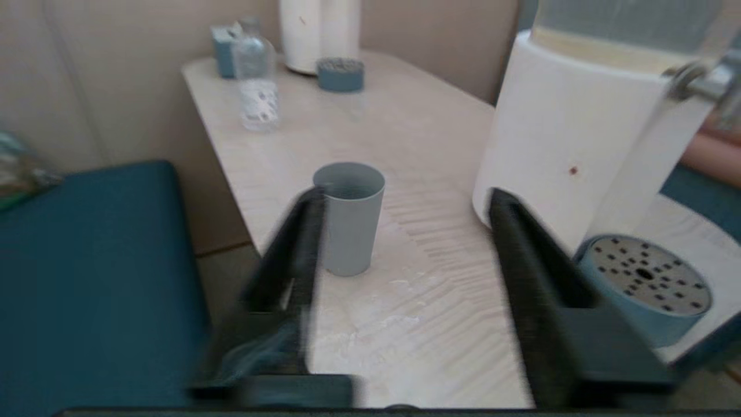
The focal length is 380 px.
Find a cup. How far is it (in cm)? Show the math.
Pixel: (354, 183)
Edge pixels: (346, 162), (360, 273)
Apparent size = √((360 - 346)² + (273 - 162)²) = 112 px
Real size ≈ 12.5 cm
Distance from the camera = focal length · real size / apparent size = 380 · 12.5 / 112 = 42.4 cm
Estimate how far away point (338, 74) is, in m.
0.884
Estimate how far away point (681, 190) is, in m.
1.070
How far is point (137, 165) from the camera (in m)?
1.094
